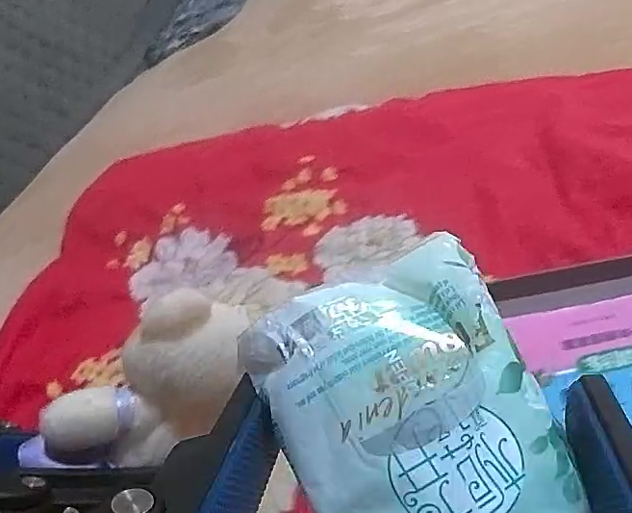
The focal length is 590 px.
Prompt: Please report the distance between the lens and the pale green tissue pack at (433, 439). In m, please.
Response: Roughly 0.098 metres from the viewpoint.

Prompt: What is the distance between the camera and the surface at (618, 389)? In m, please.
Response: 0.356 metres.

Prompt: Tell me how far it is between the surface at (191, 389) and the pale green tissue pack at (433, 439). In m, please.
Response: It's about 0.093 metres.

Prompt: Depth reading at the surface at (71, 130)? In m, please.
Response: About 1.191 metres.

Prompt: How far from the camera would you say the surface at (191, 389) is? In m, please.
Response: 0.171 metres from the camera.

